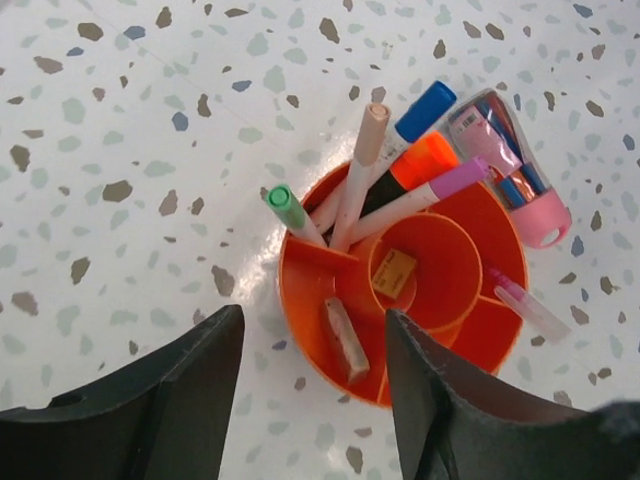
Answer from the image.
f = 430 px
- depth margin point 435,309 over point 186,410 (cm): 16.1
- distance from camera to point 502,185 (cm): 33.4
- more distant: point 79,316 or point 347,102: point 347,102
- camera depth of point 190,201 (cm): 32.5
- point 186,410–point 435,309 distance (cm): 18.8
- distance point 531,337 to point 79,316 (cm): 34.7
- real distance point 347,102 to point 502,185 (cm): 14.4
